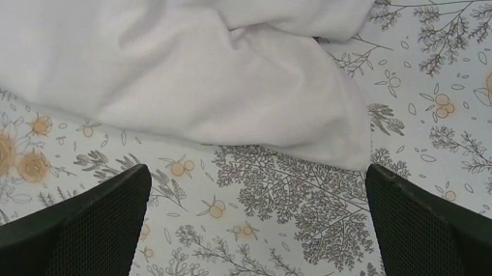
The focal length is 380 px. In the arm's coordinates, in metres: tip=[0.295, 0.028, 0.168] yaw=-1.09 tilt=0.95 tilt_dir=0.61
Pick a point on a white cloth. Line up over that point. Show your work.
White cloth: pixel (159, 12)
Spot straight below the gripper: (296, 161)
Error right in the picture ≈ -0.114 m
Error up in the picture ≈ 0.127 m
Picture right, in the arm's axes = (cos(yaw), sin(yaw)) = (cos(-1.09), sin(-1.09)) = (0.462, -0.887)
Picture up, in the arm's axes = (-sin(yaw), cos(yaw)) = (0.887, 0.462)
Move = error right × picture right + error up × picture up = -0.114 × (0.462, -0.887) + 0.127 × (0.887, 0.462) = (0.060, 0.160) m
Target = tip + move = (0.295, 0.028) + (0.060, 0.160) = (0.355, 0.188) m
Length of the move = √(0.060² + 0.160²) = 0.171 m
Lined up before moving (within 0.02 m)? 0.171 ≥ 0.02, so no
